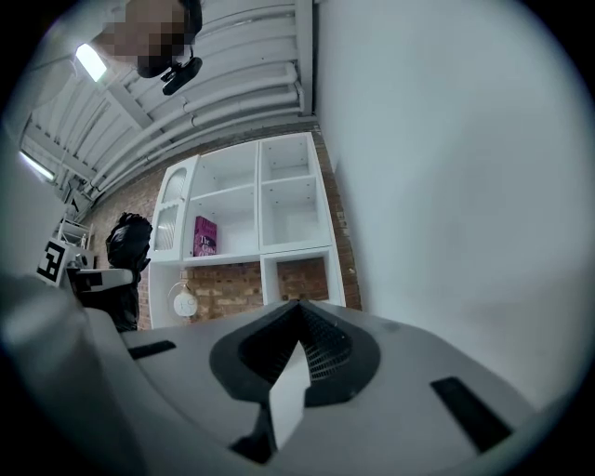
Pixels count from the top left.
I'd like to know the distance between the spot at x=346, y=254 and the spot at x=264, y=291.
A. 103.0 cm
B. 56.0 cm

B. 56.0 cm

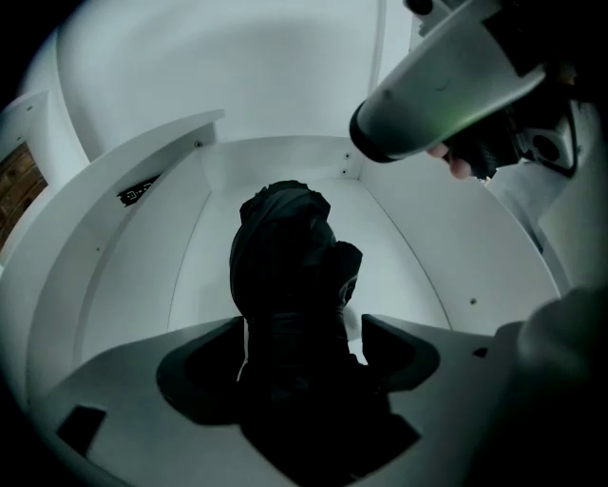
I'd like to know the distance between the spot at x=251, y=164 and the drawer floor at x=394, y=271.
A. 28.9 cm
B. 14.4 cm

A. 28.9 cm

